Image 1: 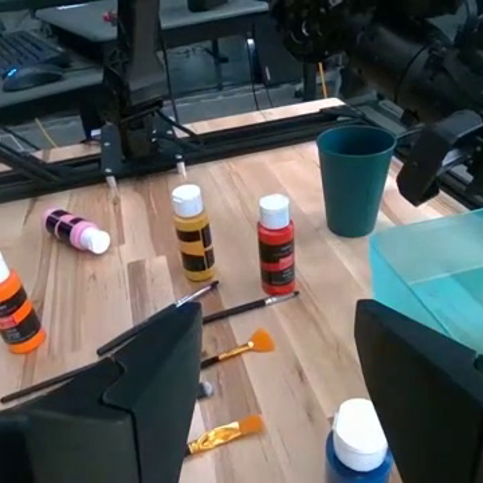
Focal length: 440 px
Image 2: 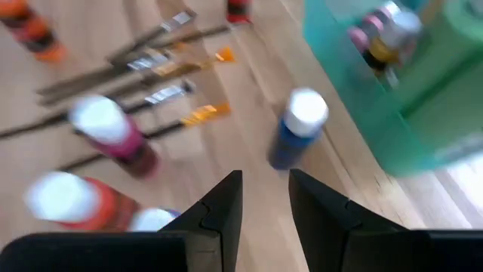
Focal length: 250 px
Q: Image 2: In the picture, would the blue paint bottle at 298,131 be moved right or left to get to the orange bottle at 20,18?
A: left
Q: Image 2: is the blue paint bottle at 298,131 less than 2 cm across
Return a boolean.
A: false
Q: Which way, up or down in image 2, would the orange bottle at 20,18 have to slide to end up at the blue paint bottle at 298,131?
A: down
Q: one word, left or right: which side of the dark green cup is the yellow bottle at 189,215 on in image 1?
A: left
